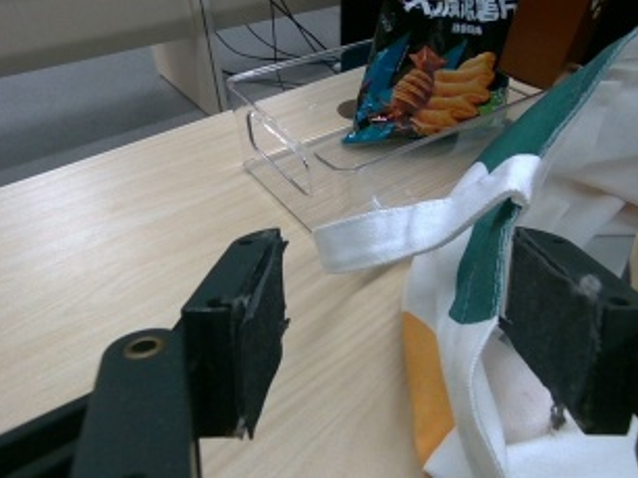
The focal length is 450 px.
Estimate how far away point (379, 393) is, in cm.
24.0
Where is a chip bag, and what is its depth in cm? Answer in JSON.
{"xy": [433, 82], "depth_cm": 35.9}
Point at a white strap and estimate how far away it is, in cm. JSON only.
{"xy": [375, 237], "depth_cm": 19.5}
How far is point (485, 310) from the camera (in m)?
0.135
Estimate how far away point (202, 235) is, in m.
0.324
